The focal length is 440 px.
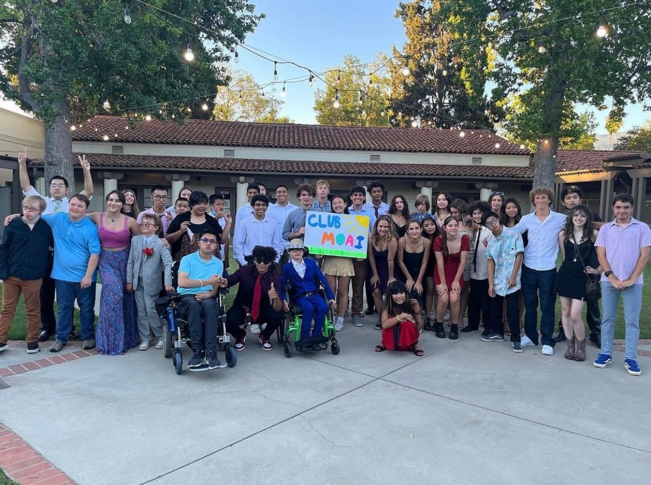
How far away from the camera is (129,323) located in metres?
5.32

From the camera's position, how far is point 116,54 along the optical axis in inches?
527

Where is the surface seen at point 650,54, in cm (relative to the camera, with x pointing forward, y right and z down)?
(1552, 1139, -660)

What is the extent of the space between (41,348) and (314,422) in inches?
144

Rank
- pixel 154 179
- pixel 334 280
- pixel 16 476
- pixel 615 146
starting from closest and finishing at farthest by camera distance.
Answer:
1. pixel 16 476
2. pixel 334 280
3. pixel 154 179
4. pixel 615 146

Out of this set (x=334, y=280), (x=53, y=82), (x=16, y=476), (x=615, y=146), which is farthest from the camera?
(x=615, y=146)

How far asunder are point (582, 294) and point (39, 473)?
5304 mm

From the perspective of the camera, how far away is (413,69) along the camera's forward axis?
33.7 meters

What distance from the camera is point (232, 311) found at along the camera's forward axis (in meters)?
5.25

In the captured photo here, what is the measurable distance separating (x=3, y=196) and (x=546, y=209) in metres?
20.4

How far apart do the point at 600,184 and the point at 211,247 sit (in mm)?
24185

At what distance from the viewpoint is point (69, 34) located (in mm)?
12914

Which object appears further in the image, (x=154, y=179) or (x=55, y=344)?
(x=154, y=179)

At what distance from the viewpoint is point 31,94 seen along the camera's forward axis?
1414 centimetres

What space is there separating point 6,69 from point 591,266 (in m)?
19.8

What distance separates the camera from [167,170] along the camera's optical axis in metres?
19.3

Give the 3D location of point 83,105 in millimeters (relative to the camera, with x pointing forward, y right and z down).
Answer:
(23219, -12694, -7187)

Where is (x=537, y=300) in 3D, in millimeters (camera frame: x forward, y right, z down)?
(5387, 2586, 712)

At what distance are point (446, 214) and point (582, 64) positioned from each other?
11.2 m

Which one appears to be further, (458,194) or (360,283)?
(458,194)

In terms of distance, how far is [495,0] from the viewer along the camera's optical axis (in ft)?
56.0

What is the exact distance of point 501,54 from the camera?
16.7 m

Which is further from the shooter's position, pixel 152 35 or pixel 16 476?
pixel 152 35
